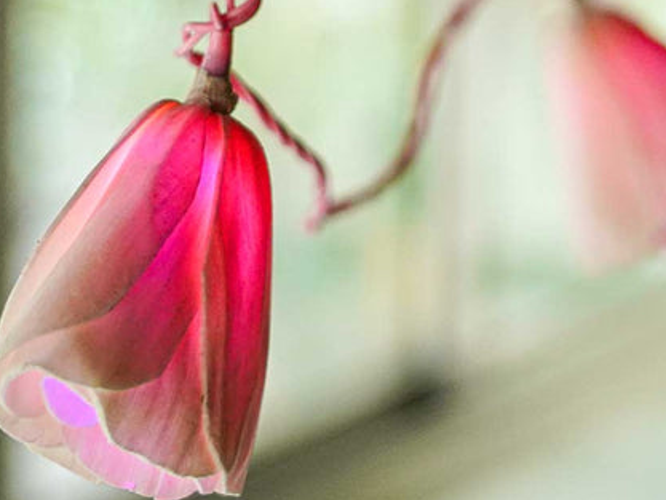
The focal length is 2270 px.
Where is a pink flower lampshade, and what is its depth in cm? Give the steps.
Pixel: (149, 310)
Opposite edges: (104, 480), (203, 74)
Apparent span = sqrt((203 - 104)**2 + (480 - 74)**2) = 418 px
Actual span ~ 7.0 cm
Distance from the camera = focal length * actual span / apparent span = 2270 * 7.0 / 418 = 38.0 cm
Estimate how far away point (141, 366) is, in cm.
36.8
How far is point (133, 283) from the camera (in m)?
0.376
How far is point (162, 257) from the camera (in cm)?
38.3
